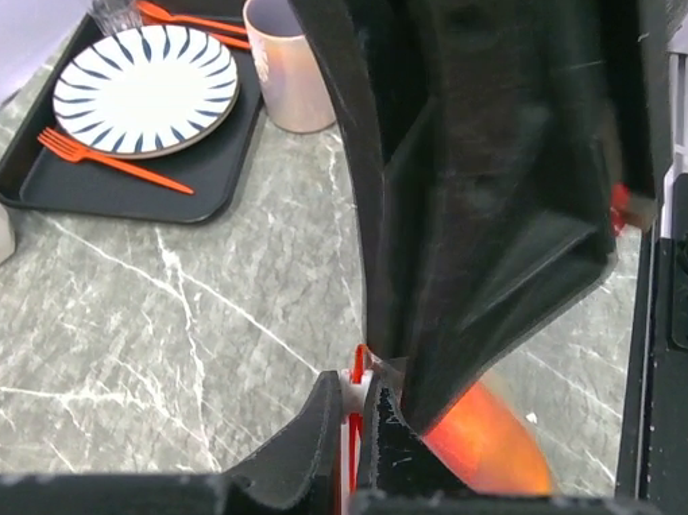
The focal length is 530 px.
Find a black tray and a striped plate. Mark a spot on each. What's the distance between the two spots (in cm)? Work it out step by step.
Black tray: at (31, 179), depth ≈ 54.3 cm
Striped plate: at (149, 89), depth ≈ 58.9 cm
Difference across the image ≈ 15.3 cm
Depth difference = 58.9 − 54.3 = 4.6 cm
Distance = √(difference across the image² + depth difference²) = √(15.3² + 4.6²) = 16.0 cm
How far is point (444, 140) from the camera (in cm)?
11.3
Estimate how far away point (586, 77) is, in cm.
10.9
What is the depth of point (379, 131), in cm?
12.4
